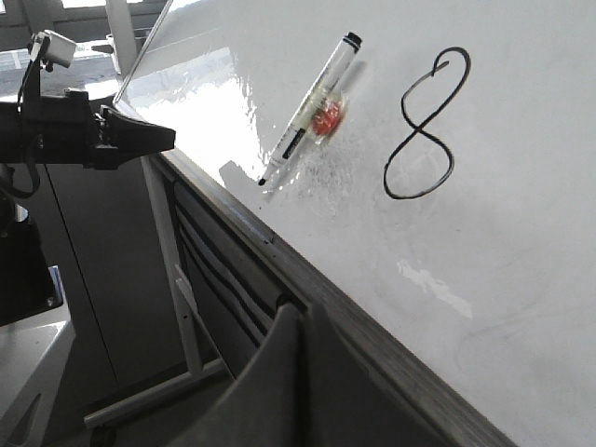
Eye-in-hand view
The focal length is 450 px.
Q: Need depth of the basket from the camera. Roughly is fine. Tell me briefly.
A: I can't spot any basket.
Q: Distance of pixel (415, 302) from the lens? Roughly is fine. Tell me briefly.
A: Pixel (415, 302) sits 256 millimetres from the camera.
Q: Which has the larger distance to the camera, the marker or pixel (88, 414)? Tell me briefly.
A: Of the marker and pixel (88, 414), the more distant from the viewpoint is pixel (88, 414).
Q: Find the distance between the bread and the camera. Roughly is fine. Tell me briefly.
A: I'd need a view that shows the bread, and this one doesn't.
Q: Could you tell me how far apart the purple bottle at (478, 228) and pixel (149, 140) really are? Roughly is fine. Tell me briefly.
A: I can't spot any purple bottle.
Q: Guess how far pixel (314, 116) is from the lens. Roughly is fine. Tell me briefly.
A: Relative to the camera, pixel (314, 116) sits at a depth of 363 millimetres.
